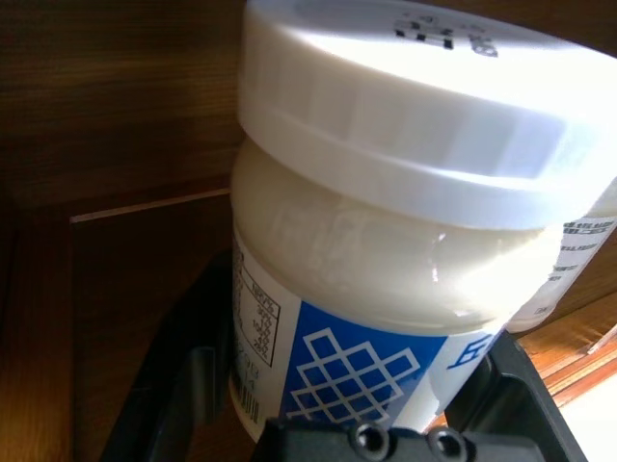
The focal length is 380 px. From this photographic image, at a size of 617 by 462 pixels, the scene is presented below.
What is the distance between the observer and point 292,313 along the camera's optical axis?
5.8 centimetres

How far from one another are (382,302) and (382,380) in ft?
0.057

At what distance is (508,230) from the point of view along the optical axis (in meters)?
0.055

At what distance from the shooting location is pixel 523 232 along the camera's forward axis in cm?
5.6

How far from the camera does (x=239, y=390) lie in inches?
3.11

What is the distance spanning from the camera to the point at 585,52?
0.217 ft

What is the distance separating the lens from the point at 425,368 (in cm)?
6.1

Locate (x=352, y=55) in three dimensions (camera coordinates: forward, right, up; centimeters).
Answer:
(4.5, 0.5, 2.1)

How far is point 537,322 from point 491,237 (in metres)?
0.134

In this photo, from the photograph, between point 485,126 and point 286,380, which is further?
point 286,380

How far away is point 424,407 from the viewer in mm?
69

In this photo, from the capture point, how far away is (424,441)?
0.055 meters

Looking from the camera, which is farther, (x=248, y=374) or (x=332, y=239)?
(x=248, y=374)

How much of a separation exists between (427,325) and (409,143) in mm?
26

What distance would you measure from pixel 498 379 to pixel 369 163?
0.049 metres

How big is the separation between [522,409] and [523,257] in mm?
30

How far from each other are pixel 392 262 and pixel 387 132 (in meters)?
0.017

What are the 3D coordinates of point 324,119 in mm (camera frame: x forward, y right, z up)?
(48, 2, 14)

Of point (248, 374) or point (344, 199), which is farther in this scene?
point (248, 374)

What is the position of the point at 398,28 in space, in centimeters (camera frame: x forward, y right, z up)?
(5.7, 1.4, 3.1)

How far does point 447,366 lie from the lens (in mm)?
61
